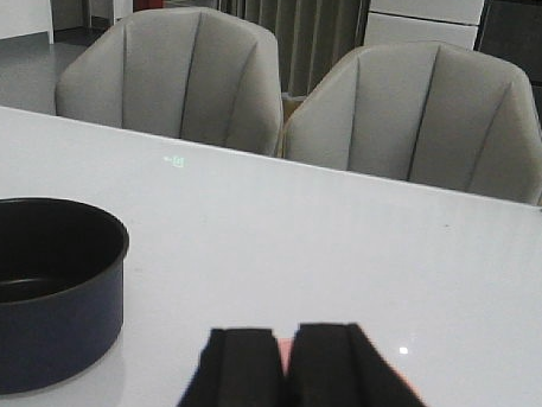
1. Out of the point at (4, 108) and the point at (419, 343), which is closer in?
the point at (419, 343)
2. Out of the point at (158, 96) and the point at (415, 334), which is closer in?
the point at (415, 334)
3. Out of the point at (121, 227) and the point at (159, 67), which is closer in?
the point at (121, 227)
